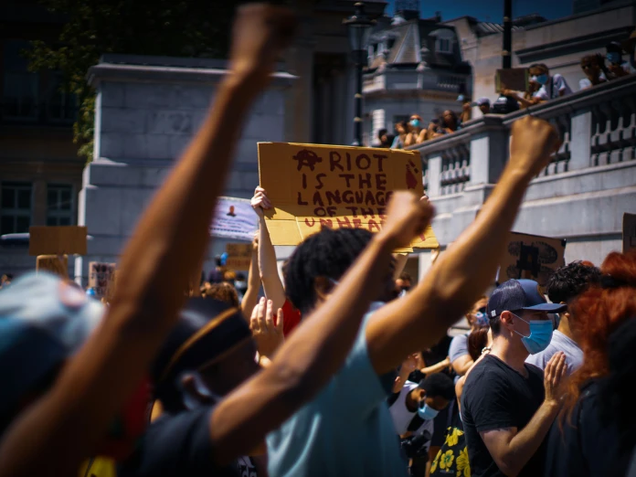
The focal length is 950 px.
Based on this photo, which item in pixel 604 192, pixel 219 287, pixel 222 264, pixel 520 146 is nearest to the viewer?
pixel 520 146

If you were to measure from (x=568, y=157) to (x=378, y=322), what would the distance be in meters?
9.57

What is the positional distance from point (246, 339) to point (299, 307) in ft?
1.66

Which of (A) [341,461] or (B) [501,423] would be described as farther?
(B) [501,423]

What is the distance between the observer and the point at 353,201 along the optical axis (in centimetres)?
576

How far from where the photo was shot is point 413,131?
17650mm

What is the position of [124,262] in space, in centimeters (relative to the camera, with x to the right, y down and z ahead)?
(-33, 4, 162)

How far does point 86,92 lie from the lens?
75.9 ft

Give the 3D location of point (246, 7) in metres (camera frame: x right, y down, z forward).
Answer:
(-0.13, -0.42, 1.71)

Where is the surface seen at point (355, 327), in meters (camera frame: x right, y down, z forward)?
(0.07, 0.18, 1.92)

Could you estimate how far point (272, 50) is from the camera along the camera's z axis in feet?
5.53

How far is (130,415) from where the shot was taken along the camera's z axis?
6.23ft

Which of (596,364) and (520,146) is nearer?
(520,146)

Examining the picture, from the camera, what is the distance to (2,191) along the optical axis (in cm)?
3560

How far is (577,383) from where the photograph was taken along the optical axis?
2900 mm

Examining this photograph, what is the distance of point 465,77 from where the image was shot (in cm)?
7028

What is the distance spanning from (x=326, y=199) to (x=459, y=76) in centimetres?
6592

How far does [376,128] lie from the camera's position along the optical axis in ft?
210

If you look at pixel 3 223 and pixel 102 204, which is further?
pixel 3 223

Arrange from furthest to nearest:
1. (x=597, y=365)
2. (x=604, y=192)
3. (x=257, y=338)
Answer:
(x=604, y=192)
(x=257, y=338)
(x=597, y=365)

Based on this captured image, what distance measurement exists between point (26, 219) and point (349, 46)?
16496mm

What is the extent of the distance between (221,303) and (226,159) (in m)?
0.96

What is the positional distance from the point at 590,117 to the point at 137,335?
10101mm
